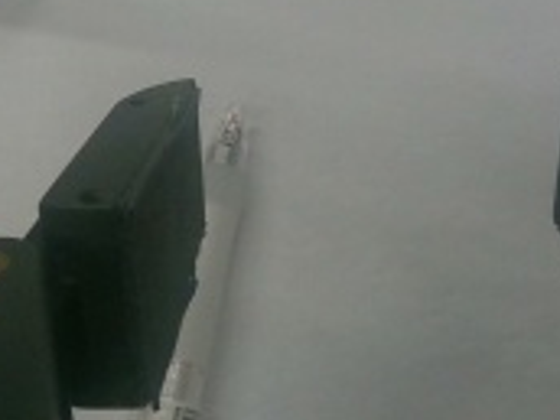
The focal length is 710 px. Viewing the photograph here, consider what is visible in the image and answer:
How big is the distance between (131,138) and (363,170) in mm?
71

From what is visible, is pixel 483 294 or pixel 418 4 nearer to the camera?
pixel 483 294

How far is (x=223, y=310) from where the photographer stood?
0.464 feet

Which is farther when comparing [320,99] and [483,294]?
[320,99]

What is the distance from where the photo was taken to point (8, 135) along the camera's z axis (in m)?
0.165

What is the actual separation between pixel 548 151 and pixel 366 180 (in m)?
0.039

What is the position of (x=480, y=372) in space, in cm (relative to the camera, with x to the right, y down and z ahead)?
(3.7, 2.9, 13.0)

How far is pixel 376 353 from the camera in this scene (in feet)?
0.440

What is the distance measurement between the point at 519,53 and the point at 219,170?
73 millimetres

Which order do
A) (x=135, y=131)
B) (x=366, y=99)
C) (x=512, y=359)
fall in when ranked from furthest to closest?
(x=366, y=99) > (x=512, y=359) > (x=135, y=131)

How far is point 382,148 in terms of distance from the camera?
151mm

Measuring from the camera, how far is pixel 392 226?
0.143 metres

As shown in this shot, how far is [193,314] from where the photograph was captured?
140 mm

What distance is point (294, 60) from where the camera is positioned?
6.42 inches

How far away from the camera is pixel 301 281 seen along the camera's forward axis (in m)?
0.142

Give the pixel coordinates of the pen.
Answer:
(200,301)

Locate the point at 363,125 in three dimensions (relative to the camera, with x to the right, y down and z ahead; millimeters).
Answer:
(18, -19, 154)

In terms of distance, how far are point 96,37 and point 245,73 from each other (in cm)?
4.0
